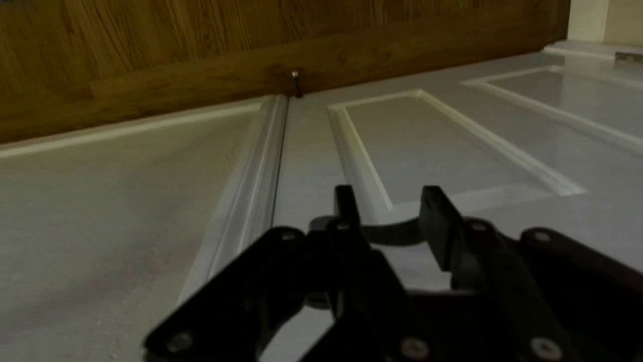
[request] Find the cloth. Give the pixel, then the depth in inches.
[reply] I don't see the cloth anywhere in the frame.
[request] Next, the distance between pixel column 457, row 75 and the door @ column 441, row 146.
[reply] 21.9 inches
